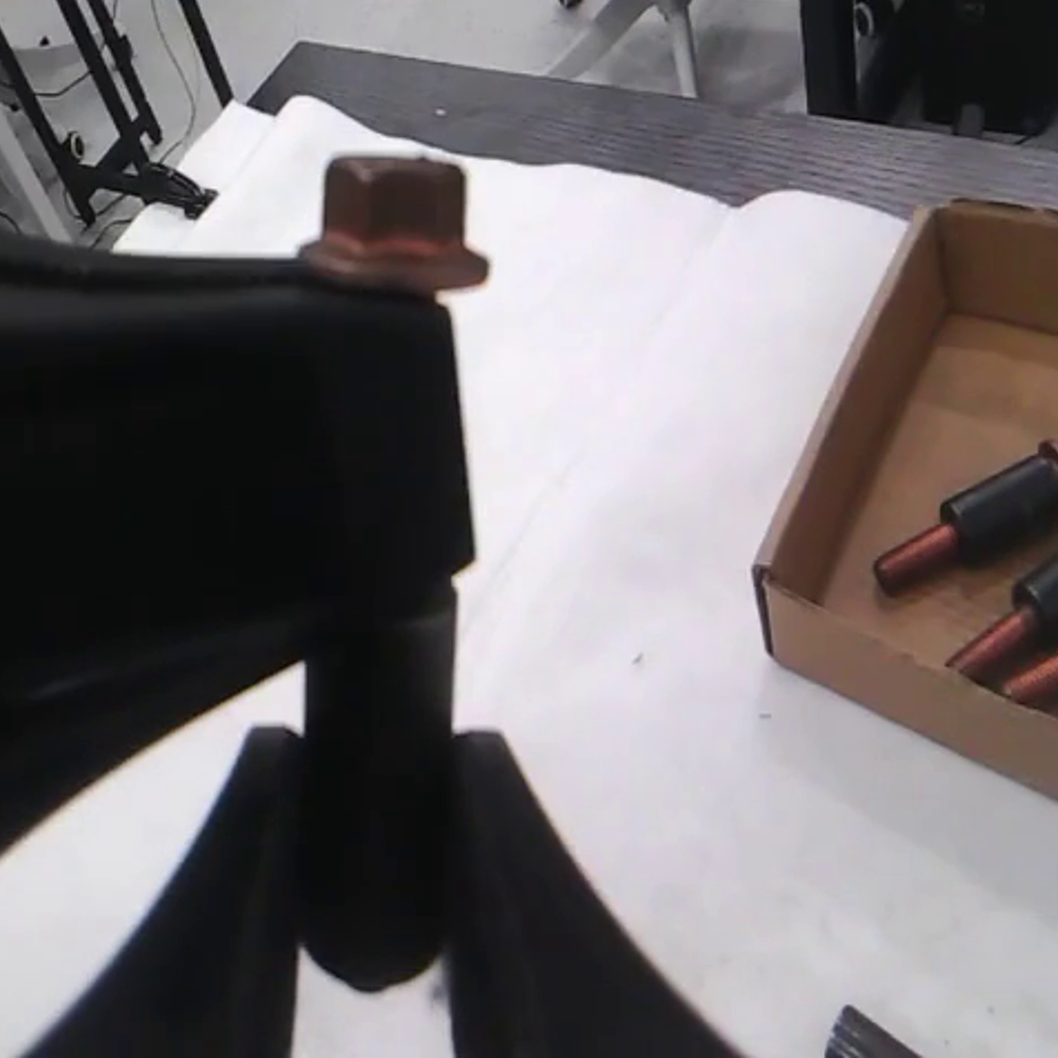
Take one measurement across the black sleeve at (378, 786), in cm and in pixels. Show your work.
Physical span ≈ 3.8 cm
Edge pixels: (368, 990), (387, 626)
Span in the image = √((387 − 368)² + (990 − 626)²) = 364 px
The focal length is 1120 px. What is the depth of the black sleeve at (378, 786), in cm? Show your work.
Depth = focal length × physical span / span in the image = 1120 × 3.8 / 364 = 11.7 cm
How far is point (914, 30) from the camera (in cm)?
140.5
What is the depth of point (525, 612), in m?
0.413
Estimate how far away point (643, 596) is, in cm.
39.8
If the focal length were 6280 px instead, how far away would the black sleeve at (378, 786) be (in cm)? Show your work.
Depth = focal length × physical span / span in the image = 6280 × 3.8 / 364 = 65.6 cm
